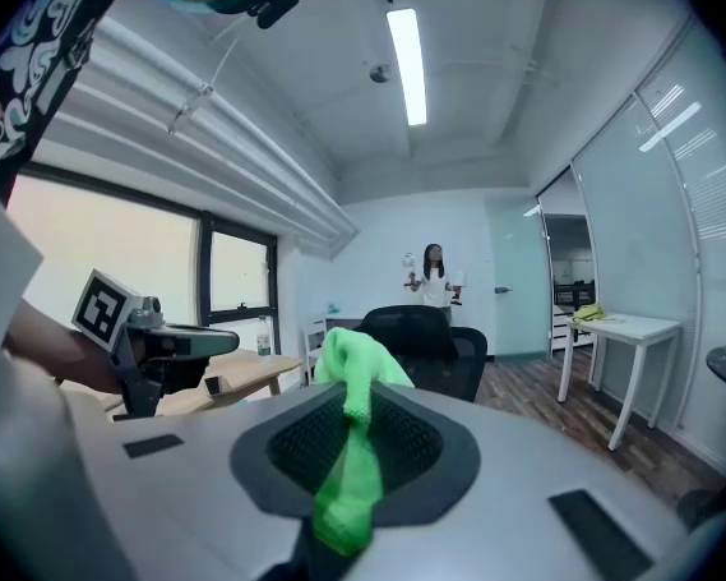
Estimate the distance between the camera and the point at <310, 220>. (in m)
around 2.23 metres

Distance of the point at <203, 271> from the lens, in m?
around 1.28 metres

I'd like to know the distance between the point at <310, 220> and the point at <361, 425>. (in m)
around 2.42 metres

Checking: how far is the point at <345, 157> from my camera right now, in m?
around 2.78 metres

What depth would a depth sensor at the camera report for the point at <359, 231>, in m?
around 2.90 metres

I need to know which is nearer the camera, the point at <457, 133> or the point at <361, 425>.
the point at <361, 425>

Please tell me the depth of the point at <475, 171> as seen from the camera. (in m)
around 2.40 metres

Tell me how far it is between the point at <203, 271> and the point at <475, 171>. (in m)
around 3.60 metres

